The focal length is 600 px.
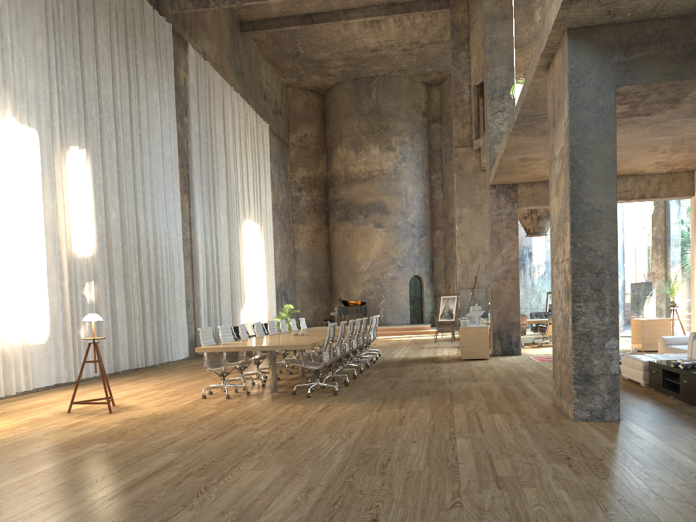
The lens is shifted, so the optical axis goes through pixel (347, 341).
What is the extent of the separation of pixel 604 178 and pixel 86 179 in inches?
374

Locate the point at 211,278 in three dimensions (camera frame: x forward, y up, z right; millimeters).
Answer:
(17497, 1858, -4012)

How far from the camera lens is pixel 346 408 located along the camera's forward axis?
7338 millimetres

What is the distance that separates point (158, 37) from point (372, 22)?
9.84 m

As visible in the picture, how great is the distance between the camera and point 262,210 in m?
22.6

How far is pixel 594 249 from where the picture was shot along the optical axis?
19.3 feet

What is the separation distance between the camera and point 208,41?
18.3 metres

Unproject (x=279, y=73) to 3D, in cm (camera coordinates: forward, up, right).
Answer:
(2605, 1172, -301)

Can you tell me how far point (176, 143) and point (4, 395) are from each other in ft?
28.3

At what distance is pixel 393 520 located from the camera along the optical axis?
3420mm

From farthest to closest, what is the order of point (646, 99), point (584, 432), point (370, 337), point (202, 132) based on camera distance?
1. point (202, 132)
2. point (370, 337)
3. point (646, 99)
4. point (584, 432)

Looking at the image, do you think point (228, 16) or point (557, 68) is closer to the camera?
point (557, 68)

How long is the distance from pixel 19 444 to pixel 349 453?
11.2 feet

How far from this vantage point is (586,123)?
5827 mm

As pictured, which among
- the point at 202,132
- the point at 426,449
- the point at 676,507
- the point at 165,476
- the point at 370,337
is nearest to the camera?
the point at 676,507

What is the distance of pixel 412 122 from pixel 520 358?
17.9 metres

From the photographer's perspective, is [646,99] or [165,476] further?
[646,99]

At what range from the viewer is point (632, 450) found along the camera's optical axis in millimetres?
4789

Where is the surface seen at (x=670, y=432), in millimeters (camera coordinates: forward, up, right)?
(5356, -815, 2892)

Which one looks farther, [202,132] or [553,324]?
[202,132]

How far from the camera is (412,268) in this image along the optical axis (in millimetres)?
27614

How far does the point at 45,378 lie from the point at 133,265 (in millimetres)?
3853

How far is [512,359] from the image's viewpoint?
12.7m
